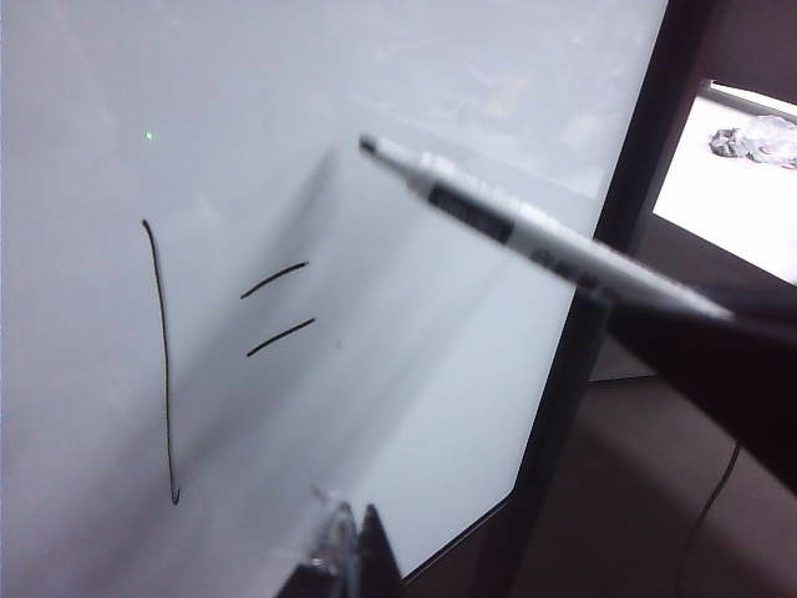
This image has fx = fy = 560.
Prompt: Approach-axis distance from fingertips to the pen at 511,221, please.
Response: ~9.2 cm.

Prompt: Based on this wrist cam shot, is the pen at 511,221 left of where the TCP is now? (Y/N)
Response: N.

